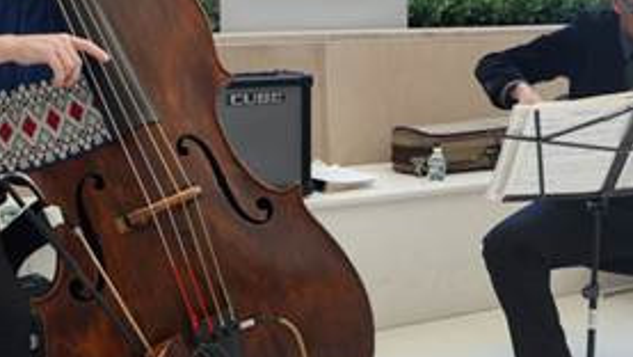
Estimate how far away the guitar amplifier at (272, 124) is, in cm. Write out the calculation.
Edge pixels: (277, 70), (277, 186)
Actual size: about 33.5 cm
Size in pixels = 186 - 70 = 116 px
Focal length: about 1050 px
Depth = focal length * actual size / size in pixels = 1050 * 33.5 / 116 = 303.2 cm
